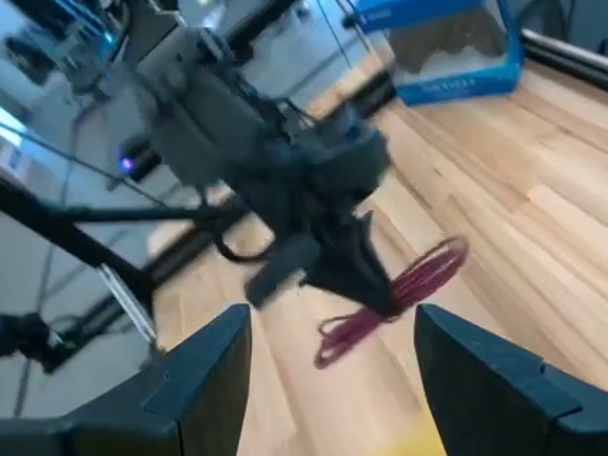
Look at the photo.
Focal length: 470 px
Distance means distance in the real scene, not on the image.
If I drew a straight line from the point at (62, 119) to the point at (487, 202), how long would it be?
539 centimetres
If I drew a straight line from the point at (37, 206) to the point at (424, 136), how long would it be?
60 centimetres
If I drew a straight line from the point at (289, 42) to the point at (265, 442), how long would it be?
317 centimetres
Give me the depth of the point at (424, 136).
70 centimetres
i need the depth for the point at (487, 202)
57 centimetres
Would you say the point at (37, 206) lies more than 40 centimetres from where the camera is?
Yes
